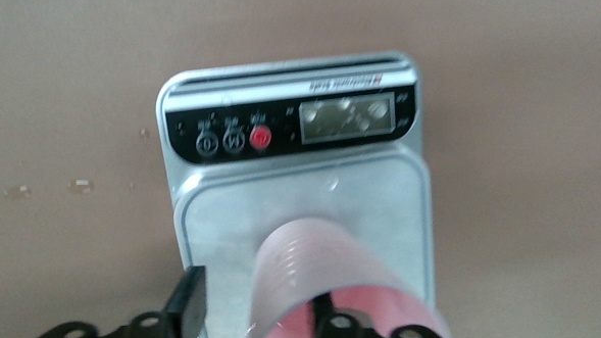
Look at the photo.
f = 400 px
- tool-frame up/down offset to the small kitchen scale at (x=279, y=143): up: 2.2 in
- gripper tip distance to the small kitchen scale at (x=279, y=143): 3.1 in
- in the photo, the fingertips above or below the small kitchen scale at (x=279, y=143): below
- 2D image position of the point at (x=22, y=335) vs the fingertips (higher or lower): lower
